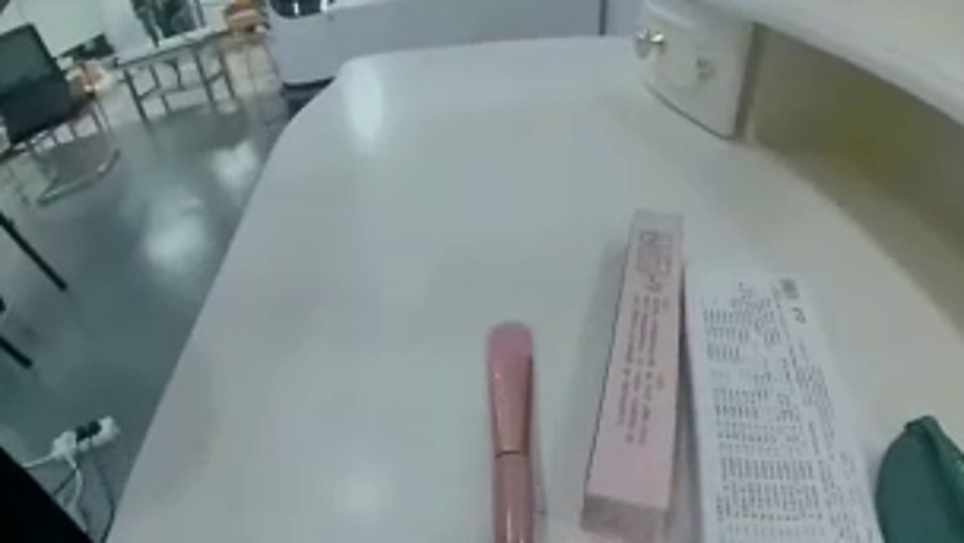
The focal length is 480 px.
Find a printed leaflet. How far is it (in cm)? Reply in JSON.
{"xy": [788, 433], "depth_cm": 12.5}
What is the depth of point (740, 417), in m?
0.129
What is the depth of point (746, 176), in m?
0.258
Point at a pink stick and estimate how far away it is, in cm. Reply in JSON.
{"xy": [508, 433], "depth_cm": 13.2}
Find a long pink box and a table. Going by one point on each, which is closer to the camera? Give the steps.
Long pink box: at (638, 385), depth ≈ 13.2 cm
Table: at (312, 325), depth ≈ 18.1 cm
Depths: 13.2 < 18.1
Closer to the camera: long pink box
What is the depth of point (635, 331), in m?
0.146
